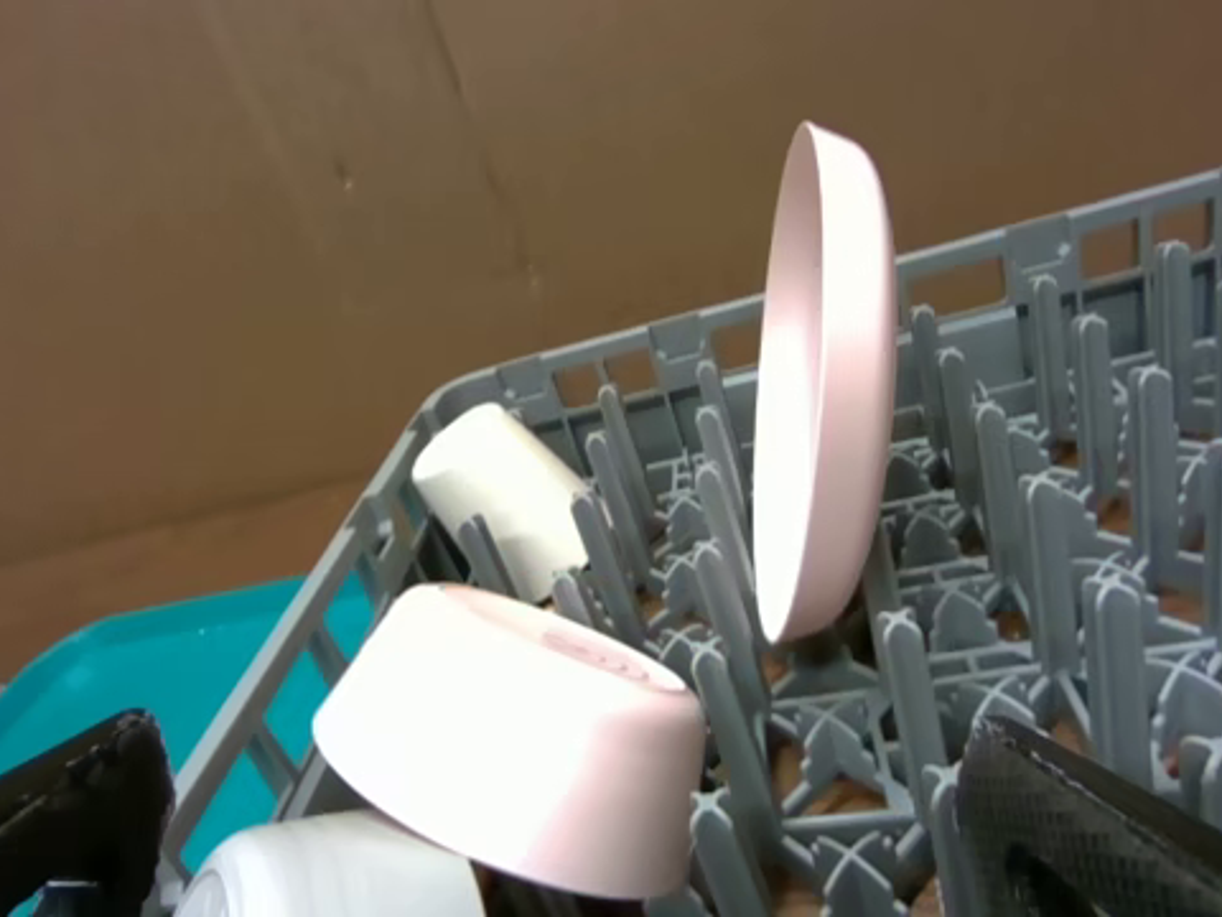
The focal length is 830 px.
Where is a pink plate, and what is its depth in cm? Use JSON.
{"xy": [831, 271], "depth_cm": 21.7}
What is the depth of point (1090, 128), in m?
0.496
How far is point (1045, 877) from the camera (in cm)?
8.0
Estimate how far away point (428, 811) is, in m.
0.194
